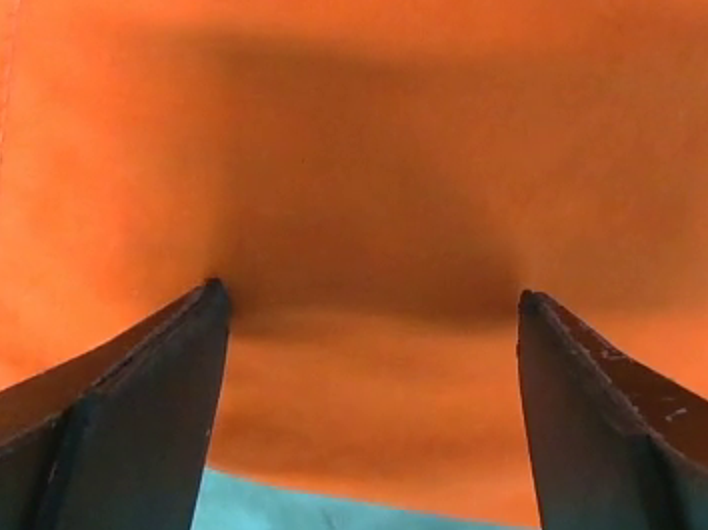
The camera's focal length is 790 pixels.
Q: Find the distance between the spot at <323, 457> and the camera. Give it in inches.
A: 7.1 in
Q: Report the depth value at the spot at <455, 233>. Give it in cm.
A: 14.3 cm
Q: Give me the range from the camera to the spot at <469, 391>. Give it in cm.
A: 16.7 cm
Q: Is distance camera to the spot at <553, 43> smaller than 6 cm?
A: Nope
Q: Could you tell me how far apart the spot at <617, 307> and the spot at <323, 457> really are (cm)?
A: 7.4 cm
